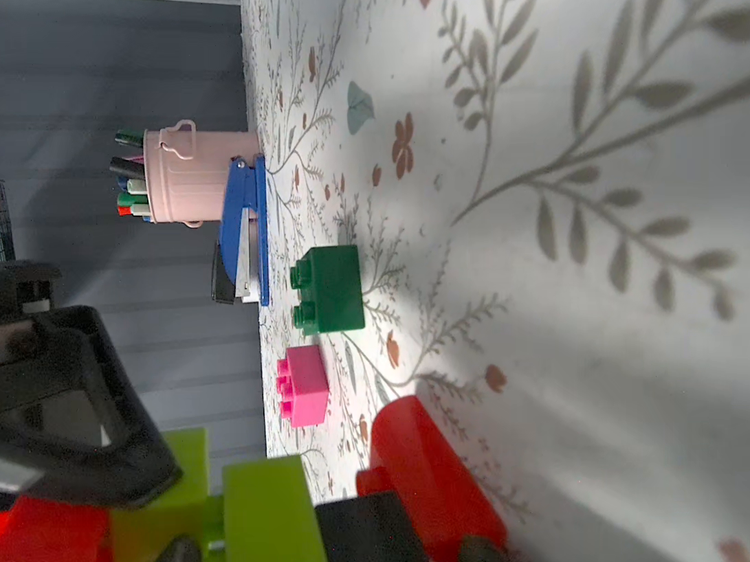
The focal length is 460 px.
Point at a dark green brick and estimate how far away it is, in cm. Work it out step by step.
Pixel: (327, 288)
Endpoints: (323, 247), (330, 332)
Size in pixels = sqrt((330 - 323)**2 + (332 - 247)**2) = 85 px
Actual size ~ 3.1 cm
Distance = focal length * actual size / size in pixels = 460 * 3.1 / 85 = 16.8 cm
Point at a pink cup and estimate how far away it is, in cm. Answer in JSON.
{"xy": [196, 176], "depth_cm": 47.0}
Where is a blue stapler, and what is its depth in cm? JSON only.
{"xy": [244, 238], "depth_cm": 46.1}
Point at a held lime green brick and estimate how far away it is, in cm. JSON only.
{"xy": [188, 462], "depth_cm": 11.0}
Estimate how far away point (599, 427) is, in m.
0.072
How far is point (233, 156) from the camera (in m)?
0.467
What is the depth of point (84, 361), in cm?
13.7
